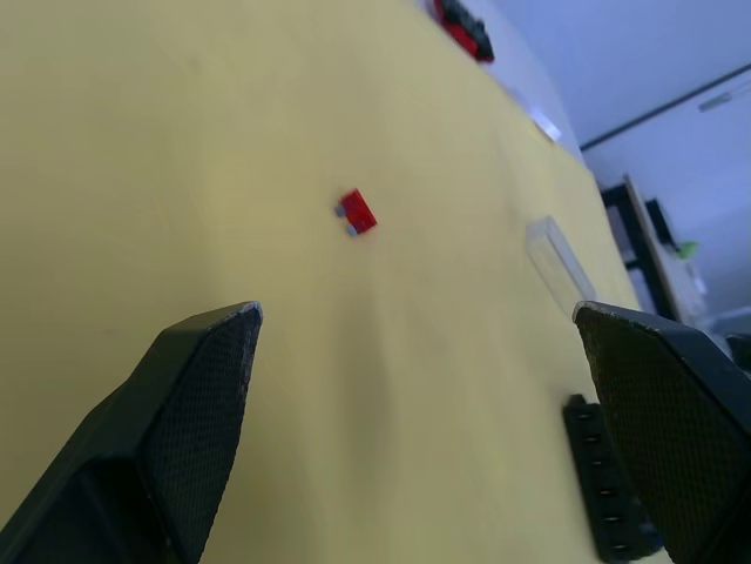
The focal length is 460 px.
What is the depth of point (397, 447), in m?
0.18
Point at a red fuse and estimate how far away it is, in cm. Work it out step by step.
Position in the image: (353, 208)
Opposite edges: (343, 196), (365, 231)
Span in the image = √((365 - 343)² + (231 - 196)²) = 41 px
Actual span ≈ 1.8 cm
Depth = focal length × actual span / span in the image = 460 × 1.8 / 41 = 20.2 cm
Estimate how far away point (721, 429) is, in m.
0.06
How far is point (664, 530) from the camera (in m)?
0.07
